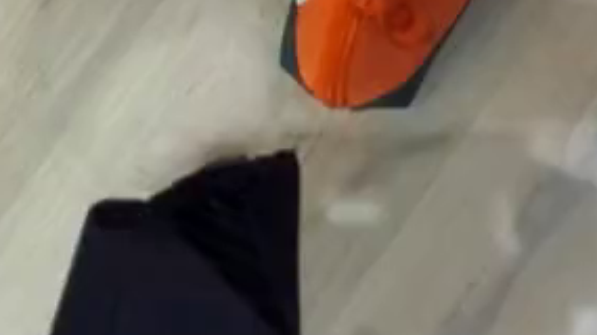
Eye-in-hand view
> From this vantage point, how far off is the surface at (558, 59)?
41.5 cm
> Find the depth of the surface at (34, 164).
42.8 cm
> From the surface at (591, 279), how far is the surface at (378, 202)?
11.9 cm
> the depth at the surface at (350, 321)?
41.3 cm
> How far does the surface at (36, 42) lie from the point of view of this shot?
43.2 cm
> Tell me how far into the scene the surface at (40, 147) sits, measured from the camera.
42.9 cm
